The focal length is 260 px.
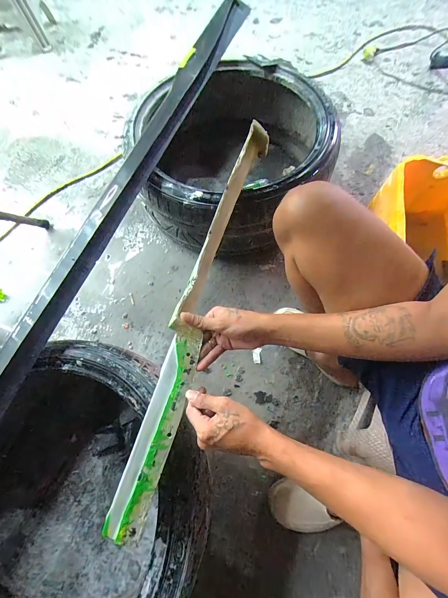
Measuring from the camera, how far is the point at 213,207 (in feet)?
2.118

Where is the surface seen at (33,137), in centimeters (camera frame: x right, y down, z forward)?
(-90.0, -76.2, 122.7)

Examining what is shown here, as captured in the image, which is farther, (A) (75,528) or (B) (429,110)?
(B) (429,110)

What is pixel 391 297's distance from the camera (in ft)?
1.274

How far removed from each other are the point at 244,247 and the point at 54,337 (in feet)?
2.079

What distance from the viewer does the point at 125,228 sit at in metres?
0.942

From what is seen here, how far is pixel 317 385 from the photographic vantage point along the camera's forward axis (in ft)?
2.307

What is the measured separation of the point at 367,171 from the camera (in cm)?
95.9

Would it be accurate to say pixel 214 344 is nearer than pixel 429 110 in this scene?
Yes

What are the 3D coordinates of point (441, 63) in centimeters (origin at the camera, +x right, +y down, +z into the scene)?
(90.0, -97.6, 107.5)

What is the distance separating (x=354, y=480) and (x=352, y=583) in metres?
0.467

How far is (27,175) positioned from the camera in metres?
1.106

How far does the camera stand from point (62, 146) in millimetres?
1173

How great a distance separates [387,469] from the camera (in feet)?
1.583

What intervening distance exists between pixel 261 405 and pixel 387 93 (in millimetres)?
1337

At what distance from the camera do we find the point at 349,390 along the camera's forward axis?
0.688 metres

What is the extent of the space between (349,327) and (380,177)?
841 millimetres

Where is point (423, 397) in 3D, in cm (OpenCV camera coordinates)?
(27.8, 13.6, 36.0)

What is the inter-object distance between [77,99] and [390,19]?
1.599 metres

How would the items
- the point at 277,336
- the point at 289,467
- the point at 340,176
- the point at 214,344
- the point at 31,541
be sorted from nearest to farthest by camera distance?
the point at 289,467, the point at 277,336, the point at 214,344, the point at 31,541, the point at 340,176

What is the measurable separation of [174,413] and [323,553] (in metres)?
0.511

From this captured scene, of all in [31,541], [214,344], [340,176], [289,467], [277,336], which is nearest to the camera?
[289,467]

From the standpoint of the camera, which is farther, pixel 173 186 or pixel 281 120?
pixel 281 120
